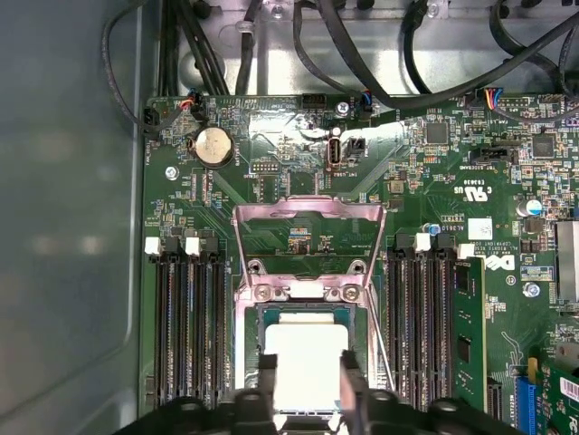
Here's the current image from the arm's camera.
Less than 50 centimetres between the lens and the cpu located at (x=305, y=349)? Yes
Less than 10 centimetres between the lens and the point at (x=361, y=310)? No
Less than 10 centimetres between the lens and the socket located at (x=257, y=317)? No
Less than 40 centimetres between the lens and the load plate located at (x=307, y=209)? Yes
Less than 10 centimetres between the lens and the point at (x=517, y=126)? No
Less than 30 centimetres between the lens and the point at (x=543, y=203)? Yes
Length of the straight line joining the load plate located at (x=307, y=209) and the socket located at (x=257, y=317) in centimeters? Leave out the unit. 6.4
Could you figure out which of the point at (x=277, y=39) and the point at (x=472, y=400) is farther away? point at (x=277, y=39)
